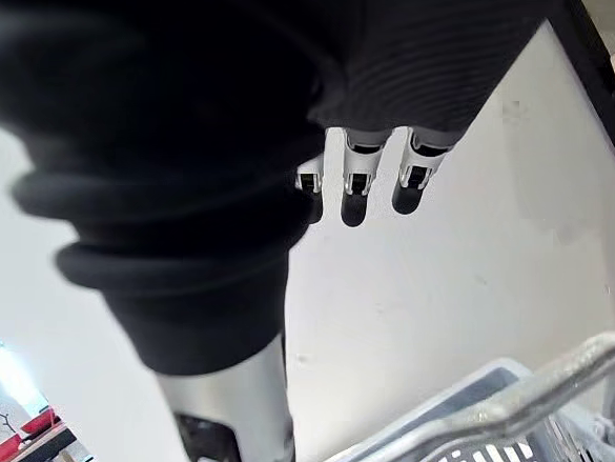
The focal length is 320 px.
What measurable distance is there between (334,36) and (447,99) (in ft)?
0.13

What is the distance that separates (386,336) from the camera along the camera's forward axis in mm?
596

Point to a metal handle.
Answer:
(527, 404)

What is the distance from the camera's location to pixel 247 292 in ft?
0.21

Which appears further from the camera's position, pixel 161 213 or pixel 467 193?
pixel 467 193

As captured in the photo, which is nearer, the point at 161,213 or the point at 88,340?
the point at 161,213

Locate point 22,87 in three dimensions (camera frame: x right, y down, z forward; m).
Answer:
(-0.037, -0.019, 0.042)

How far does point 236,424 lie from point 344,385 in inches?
23.02

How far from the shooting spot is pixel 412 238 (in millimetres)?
586

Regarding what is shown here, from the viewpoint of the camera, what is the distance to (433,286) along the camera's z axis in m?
0.60

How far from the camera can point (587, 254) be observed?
59.0cm

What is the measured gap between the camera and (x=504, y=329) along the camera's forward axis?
61.0 cm

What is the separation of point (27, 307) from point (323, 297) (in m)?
0.59

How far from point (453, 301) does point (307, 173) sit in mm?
554

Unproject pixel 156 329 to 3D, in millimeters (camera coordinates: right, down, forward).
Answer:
(-31, 21, 64)

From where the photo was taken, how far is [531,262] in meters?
0.60

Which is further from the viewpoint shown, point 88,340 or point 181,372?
point 88,340

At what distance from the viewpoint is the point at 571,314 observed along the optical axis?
598mm
